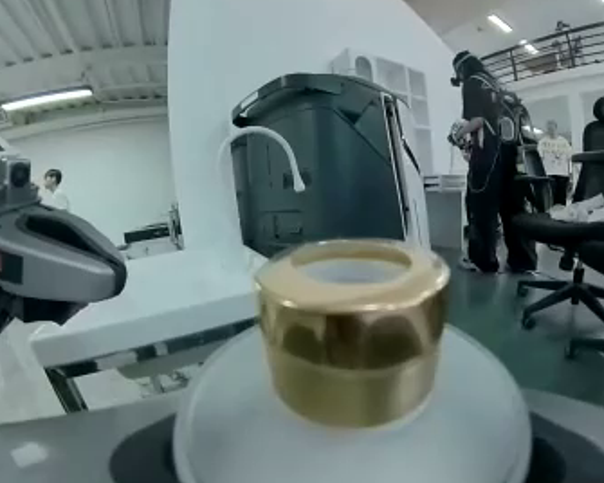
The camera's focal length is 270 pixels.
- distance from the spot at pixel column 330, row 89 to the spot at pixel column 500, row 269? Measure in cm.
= 170
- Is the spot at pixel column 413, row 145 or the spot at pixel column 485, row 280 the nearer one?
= spot at pixel column 413, row 145
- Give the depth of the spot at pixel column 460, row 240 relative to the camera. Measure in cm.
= 230
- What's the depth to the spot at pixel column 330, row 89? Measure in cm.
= 75
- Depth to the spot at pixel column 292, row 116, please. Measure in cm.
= 83
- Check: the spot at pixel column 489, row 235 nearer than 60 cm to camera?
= no
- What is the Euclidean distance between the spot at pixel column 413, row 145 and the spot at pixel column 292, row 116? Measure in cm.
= 53
